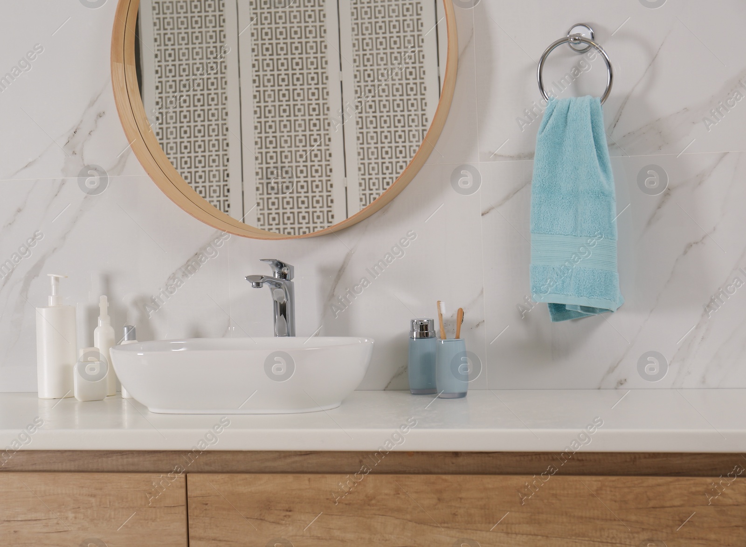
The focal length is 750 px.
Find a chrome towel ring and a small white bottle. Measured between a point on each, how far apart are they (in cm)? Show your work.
Chrome towel ring: at (580, 48), depth ≈ 146.4 cm
Small white bottle: at (56, 345), depth ≈ 147.3 cm
Difference in the image plane ≈ 117.7 cm
Depth difference = 147.3 - 146.4 = 0.9 cm
Total distance = √(difference in the image plane² + depth difference²) = √(117.7² + 0.9²) = 117.7 cm
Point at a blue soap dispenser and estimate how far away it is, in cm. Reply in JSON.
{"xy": [421, 356], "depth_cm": 141.1}
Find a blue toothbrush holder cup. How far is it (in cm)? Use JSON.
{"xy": [451, 368], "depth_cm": 135.3}
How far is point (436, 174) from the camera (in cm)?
149.8
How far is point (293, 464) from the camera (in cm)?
114.0
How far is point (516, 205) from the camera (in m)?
1.487
